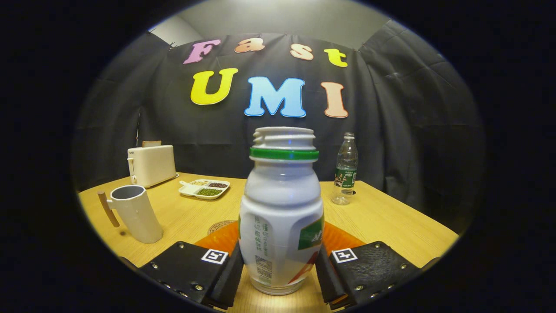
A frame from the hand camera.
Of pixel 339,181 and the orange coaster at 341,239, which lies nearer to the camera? orange coaster at 341,239
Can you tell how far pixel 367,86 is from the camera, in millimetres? 706
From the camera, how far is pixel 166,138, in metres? 0.648
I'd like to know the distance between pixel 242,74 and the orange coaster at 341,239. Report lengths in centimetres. 89.9
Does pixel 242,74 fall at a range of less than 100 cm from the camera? yes
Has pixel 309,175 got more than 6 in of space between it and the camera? no
